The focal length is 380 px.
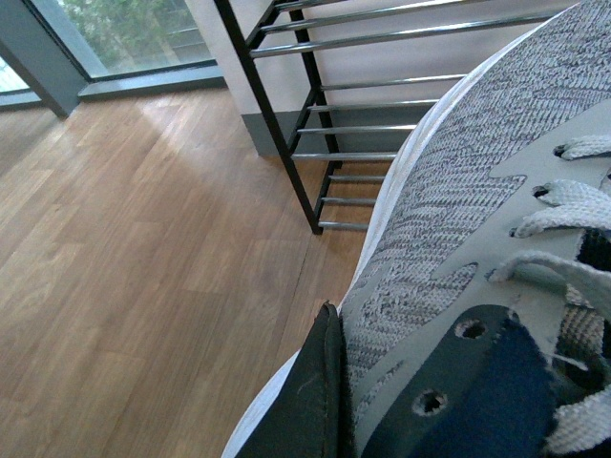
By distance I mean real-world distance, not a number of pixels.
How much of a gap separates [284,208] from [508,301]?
2.424ft

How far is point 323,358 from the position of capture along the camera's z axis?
2.92 inches

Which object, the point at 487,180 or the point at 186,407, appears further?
the point at 186,407

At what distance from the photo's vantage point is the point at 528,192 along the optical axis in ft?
0.281

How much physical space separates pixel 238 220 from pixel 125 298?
0.276m

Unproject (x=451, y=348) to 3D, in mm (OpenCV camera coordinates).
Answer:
(24, 19, 63)

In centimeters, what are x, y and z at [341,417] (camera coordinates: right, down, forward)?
(0.7, 3.3, 6.9)

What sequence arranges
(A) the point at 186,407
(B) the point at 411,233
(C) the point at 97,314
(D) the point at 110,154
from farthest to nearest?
(D) the point at 110,154 > (C) the point at 97,314 > (A) the point at 186,407 > (B) the point at 411,233

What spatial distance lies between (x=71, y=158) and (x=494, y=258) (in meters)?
1.384

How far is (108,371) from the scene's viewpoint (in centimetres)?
67.5

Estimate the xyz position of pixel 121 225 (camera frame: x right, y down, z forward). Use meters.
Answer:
(-0.445, -0.021, 0.920)

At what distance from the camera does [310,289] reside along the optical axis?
656 mm

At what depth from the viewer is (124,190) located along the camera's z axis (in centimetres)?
100.8

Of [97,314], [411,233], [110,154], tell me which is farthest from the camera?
[110,154]

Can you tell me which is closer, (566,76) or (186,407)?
(566,76)

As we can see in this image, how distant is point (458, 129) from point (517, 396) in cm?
8.8

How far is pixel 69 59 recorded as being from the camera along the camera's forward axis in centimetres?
130.6

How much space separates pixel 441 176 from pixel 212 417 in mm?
577

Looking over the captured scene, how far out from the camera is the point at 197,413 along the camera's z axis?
1.911ft

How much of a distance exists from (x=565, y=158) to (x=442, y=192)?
2.8cm

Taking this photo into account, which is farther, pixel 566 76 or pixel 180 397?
pixel 180 397

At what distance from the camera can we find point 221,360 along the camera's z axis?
624 mm

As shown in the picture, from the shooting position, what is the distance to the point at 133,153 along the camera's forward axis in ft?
3.657
